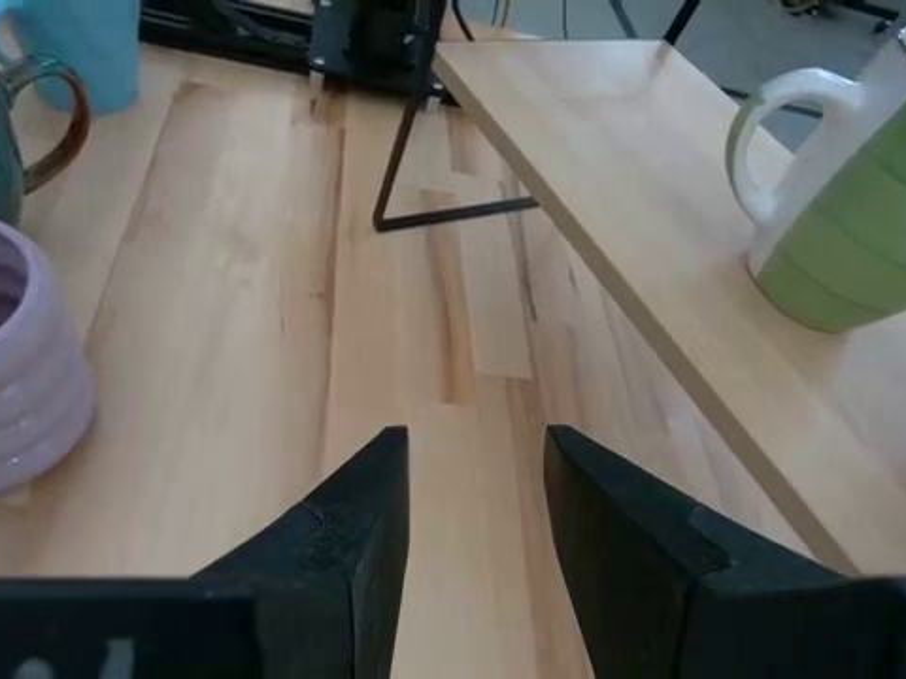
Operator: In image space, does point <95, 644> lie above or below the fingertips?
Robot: below
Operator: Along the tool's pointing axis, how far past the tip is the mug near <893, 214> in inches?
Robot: 5.2 inches
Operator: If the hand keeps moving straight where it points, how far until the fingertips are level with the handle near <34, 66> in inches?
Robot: 10.0 inches
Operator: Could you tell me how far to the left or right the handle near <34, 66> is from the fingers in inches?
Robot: left 8.6 inches
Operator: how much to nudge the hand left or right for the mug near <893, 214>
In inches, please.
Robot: right 6.4 inches
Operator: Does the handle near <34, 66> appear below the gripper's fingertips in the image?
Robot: no
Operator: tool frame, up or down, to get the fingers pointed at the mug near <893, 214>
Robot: up
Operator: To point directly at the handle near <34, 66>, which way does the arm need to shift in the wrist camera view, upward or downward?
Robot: up
